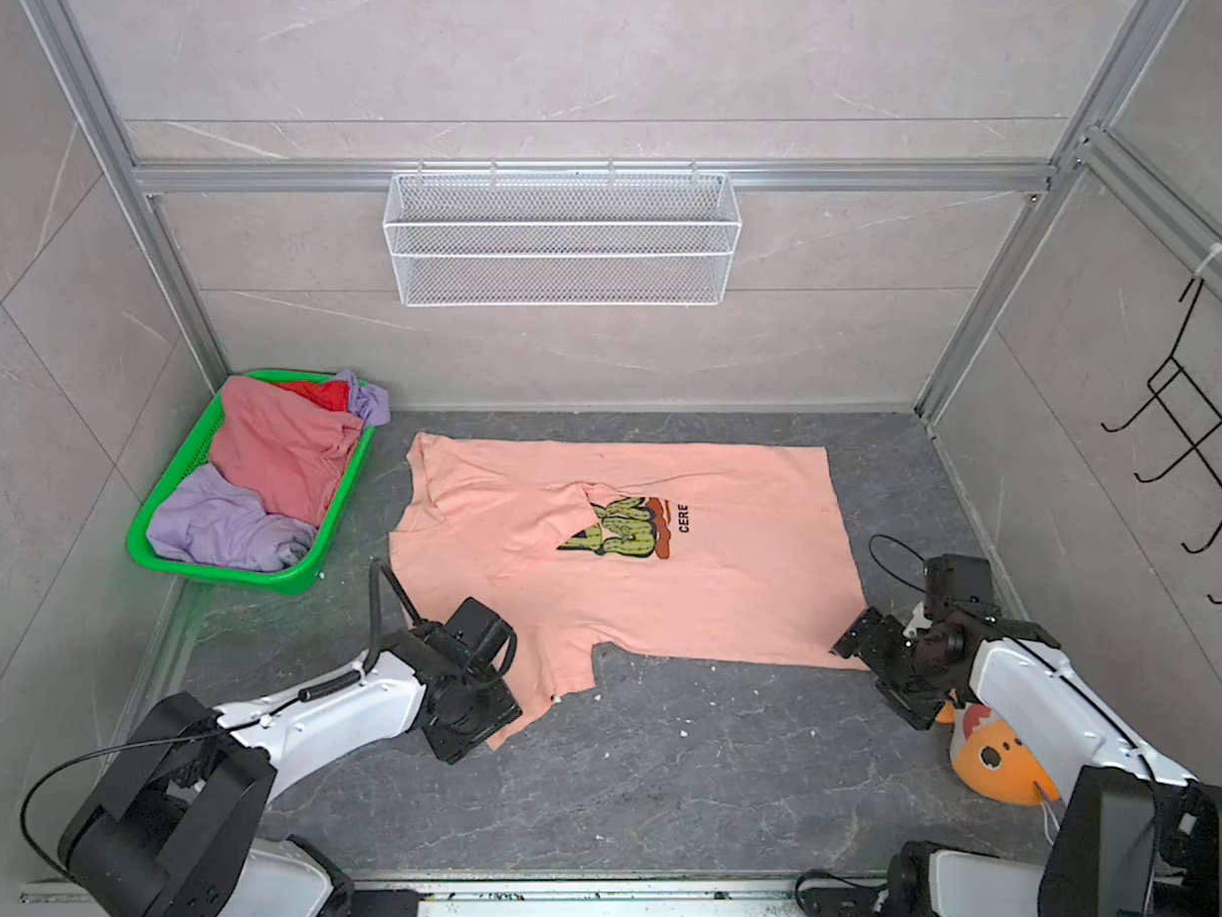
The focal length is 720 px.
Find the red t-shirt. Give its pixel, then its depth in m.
(335, 395), 1.077 m
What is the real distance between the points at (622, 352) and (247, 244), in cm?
57.9
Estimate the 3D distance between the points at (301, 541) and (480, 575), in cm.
24.9
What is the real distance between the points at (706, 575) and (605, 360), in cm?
39.3
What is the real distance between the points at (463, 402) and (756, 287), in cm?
52.7
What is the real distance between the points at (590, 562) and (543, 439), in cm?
24.8
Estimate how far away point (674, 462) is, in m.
1.17
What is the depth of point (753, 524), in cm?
108.4
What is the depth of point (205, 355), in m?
1.13
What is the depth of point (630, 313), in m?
1.11
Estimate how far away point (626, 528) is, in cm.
107.8
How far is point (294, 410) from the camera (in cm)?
105.5
